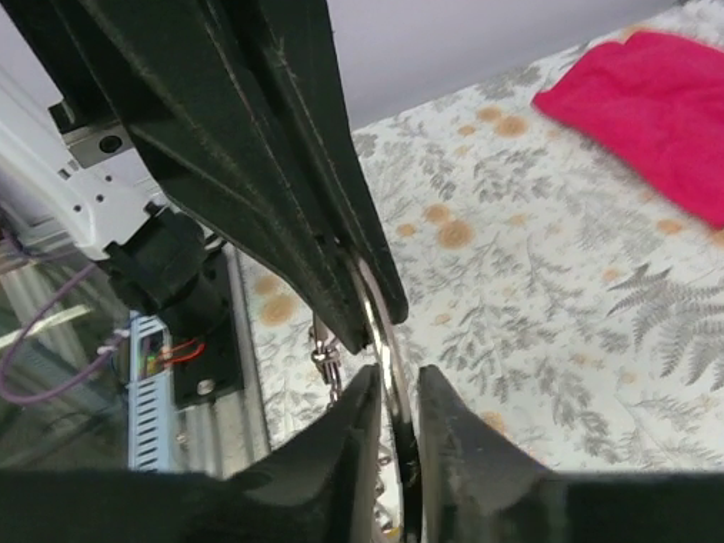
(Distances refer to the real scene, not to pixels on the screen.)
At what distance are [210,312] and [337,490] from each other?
52.3cm

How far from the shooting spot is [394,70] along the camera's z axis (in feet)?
2.590

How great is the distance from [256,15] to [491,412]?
399 mm

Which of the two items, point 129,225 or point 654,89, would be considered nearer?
point 129,225

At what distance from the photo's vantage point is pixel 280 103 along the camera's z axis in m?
0.118

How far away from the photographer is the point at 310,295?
0.138 m

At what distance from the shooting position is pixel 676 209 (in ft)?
1.740

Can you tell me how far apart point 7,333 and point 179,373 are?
29.8cm

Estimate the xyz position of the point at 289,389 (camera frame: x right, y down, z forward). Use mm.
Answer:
(-68, 110, 523)

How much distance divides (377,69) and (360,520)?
30.13 inches

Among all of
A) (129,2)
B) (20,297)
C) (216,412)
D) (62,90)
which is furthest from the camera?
(20,297)

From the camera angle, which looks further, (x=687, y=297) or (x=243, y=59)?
(x=687, y=297)

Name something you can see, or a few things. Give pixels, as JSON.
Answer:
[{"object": "short chain", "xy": [324, 357]}]

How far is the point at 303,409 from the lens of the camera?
0.505 metres

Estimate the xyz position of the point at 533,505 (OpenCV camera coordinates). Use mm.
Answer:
(11, 15, 35)

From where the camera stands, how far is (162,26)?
107mm

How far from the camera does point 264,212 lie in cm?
12.3

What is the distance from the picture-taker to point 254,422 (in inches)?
20.11
